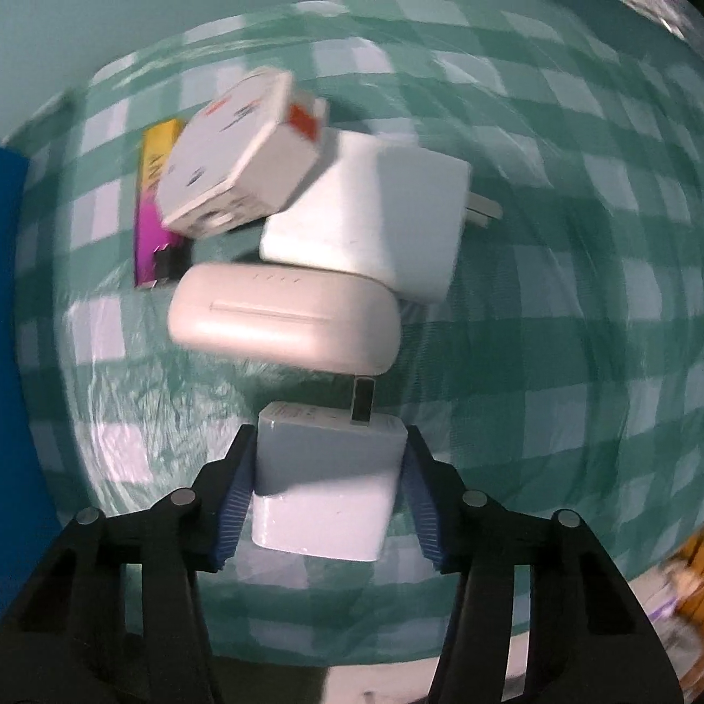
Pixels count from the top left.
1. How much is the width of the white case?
2.6 centimeters
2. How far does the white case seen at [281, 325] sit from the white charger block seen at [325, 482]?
5.1 centimeters
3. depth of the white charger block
9.9 centimeters
